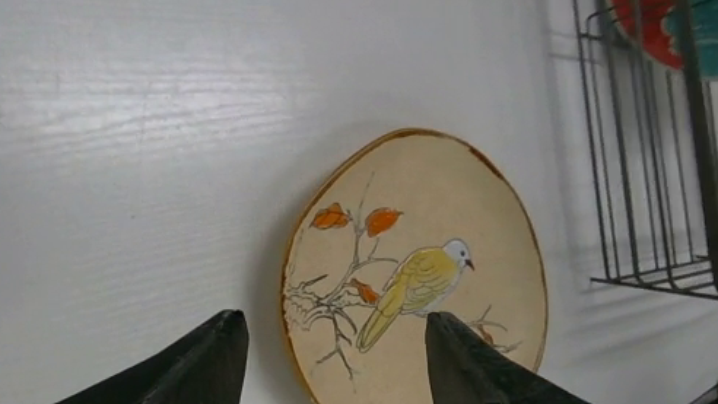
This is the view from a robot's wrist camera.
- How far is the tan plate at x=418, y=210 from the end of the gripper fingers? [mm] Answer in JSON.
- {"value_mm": 210}
